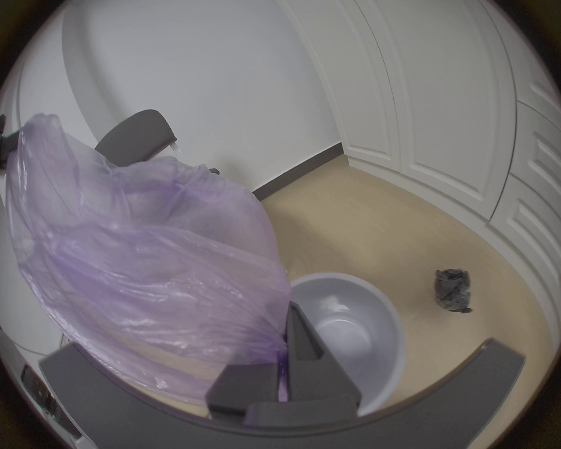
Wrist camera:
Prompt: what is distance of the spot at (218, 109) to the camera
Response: About 26.5 in

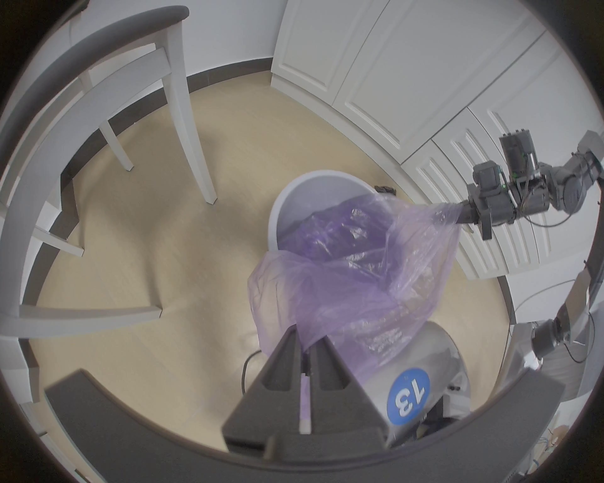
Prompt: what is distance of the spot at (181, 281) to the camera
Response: About 13.7 in

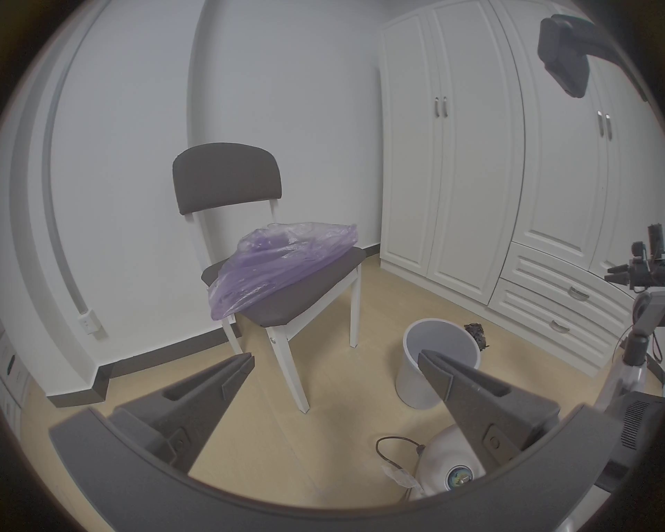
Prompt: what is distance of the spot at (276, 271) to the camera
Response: About 13.4 in

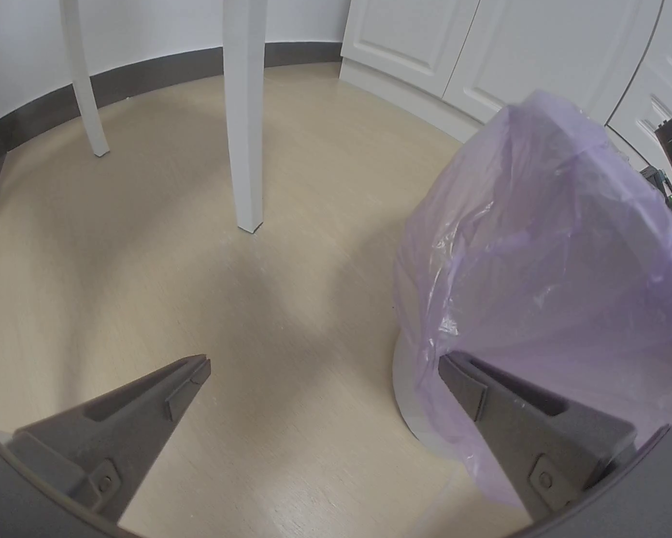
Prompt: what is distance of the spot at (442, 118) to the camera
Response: About 24.7 in

